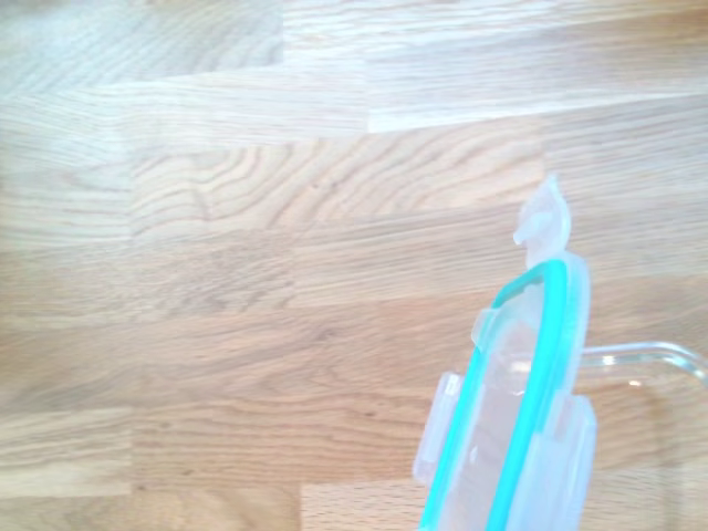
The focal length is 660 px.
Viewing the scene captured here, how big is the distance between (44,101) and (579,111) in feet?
1.088

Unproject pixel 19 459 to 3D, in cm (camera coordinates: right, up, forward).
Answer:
(-20.6, -11.3, 40.1)

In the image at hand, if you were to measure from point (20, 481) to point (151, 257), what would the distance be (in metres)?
0.154

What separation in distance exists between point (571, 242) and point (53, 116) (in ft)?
1.080

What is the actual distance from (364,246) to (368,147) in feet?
0.196

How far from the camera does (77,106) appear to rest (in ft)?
1.394

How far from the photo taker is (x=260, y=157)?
406mm

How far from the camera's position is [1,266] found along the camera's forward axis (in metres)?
0.418

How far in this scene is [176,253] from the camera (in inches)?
15.95

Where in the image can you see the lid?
(520, 420)

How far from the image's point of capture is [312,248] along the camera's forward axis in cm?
39.5

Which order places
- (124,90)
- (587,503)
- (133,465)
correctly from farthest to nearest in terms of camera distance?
(124,90) → (133,465) → (587,503)

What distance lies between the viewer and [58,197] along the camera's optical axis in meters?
0.420

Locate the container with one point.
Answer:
(652, 366)

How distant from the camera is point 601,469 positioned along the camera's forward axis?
1.182ft

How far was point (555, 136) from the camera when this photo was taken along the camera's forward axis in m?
0.386

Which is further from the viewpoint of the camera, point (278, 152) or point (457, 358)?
point (278, 152)

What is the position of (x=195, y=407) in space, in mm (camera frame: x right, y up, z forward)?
(-99, -81, 391)

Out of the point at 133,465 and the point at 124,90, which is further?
the point at 124,90
